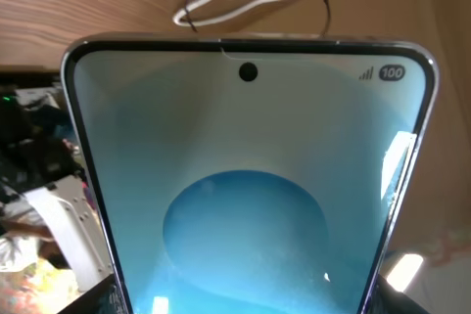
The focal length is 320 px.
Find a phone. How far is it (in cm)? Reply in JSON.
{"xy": [250, 135], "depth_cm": 6.9}
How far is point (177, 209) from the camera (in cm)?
7.6
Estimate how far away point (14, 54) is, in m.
0.404
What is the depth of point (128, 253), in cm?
8.2
